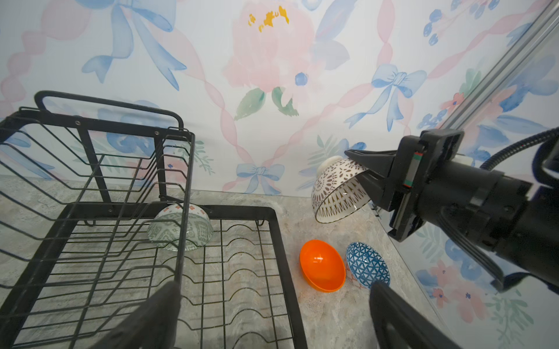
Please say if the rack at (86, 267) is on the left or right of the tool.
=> left
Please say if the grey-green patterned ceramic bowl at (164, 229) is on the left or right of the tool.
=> left
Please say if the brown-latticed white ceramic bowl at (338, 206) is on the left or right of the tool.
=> right
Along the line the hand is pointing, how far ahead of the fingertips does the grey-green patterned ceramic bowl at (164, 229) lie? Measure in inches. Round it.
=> 10 in
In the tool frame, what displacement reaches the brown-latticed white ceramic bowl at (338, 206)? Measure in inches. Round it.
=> right: 4 in; down: 3 in; forward: 8 in
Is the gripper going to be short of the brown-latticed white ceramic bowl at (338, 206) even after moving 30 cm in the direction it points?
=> no
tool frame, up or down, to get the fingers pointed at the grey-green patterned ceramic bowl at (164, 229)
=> down
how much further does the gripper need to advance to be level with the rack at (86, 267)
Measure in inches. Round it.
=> 8 in
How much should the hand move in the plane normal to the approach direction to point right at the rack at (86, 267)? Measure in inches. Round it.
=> left: 13 in; down: 8 in
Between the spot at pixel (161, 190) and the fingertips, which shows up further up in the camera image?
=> the spot at pixel (161, 190)
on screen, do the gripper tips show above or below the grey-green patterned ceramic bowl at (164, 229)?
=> below
